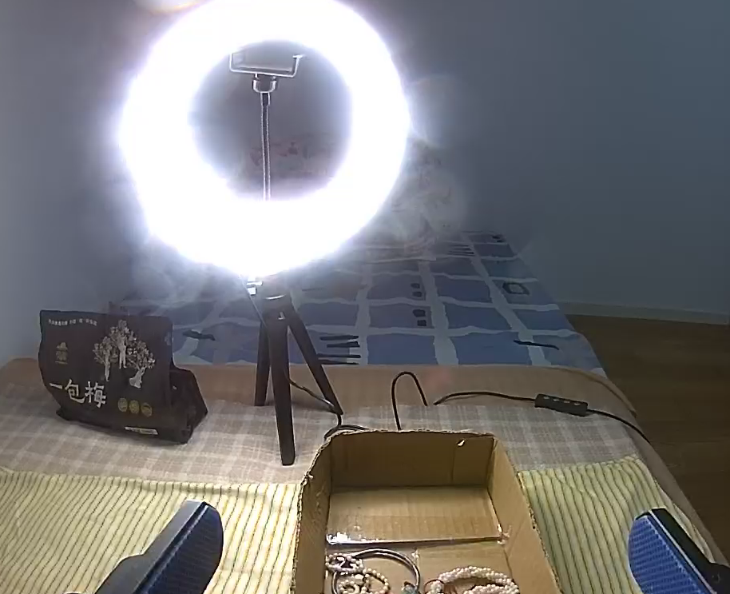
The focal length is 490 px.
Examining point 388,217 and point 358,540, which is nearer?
point 358,540

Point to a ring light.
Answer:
(266, 133)

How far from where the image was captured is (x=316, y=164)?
45.9cm

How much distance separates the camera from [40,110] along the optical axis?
731mm

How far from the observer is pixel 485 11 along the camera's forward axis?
1503 millimetres

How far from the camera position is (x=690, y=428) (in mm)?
1083

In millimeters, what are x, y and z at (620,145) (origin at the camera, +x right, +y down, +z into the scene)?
(932, -597, 1605)

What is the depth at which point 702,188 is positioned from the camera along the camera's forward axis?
5.252 ft

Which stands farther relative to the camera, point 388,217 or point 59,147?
point 388,217

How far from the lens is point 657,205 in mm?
1656

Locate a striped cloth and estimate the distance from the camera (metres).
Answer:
(114,525), 0.400 metres

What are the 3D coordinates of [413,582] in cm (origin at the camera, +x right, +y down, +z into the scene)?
(3.4, 22.6, 34.4)

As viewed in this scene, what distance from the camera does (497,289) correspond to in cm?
112.7

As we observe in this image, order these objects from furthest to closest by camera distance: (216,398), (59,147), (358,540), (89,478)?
(59,147), (216,398), (89,478), (358,540)

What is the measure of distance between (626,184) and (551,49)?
58.2cm

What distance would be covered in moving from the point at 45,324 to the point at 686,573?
27.47 inches

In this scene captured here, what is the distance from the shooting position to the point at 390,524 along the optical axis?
1.330 feet

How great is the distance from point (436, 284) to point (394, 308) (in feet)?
0.624

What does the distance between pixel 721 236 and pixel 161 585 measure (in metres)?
2.206
